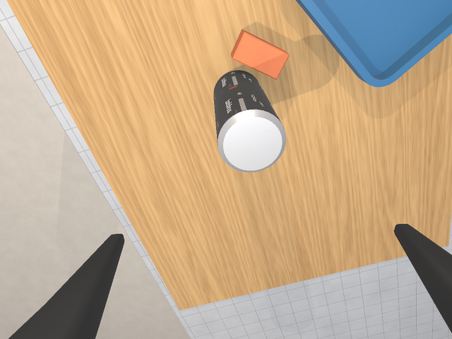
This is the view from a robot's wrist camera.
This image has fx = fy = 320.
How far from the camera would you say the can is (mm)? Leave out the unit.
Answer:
237
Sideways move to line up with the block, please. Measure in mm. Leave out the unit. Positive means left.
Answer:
-25
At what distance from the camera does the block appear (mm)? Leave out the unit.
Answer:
317
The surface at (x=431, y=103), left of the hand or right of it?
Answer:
right
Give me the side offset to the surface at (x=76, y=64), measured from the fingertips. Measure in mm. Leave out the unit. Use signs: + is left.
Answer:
162
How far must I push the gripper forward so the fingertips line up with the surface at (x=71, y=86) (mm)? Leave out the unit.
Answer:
263
